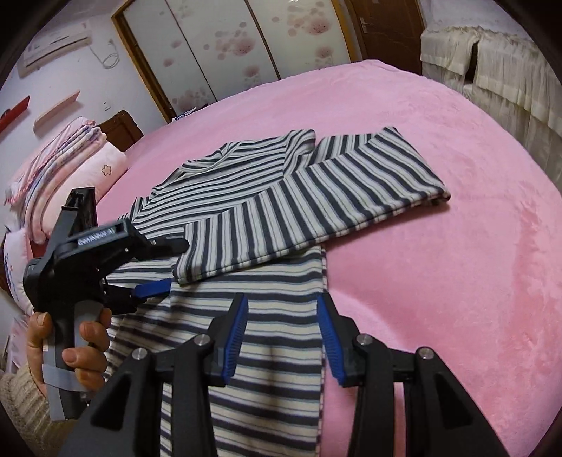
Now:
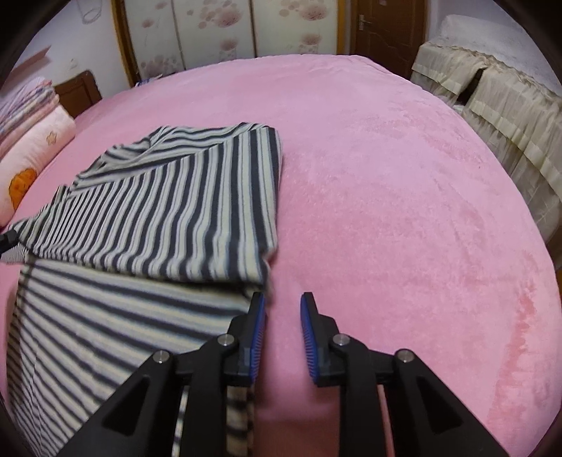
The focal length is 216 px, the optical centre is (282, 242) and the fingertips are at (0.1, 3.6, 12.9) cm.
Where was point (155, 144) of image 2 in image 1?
[226, 154]
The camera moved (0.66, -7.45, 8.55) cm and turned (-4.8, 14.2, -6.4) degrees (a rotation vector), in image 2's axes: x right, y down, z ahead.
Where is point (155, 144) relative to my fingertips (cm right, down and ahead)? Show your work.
Match in image 1: (226, 154)
Lens distortion: too large to triangulate
Depth by eye ≈ 23.7 cm
Right of the camera ≈ -17.7 cm
Down from the camera ≈ -13.5 cm
From the fingertips = (right, down, depth) − fingertips = (-17.7, -13.5, 23.7) − (0.1, 3.6, 12.9) = (-17.8, -17.1, 10.8) cm
Between the fingers? no
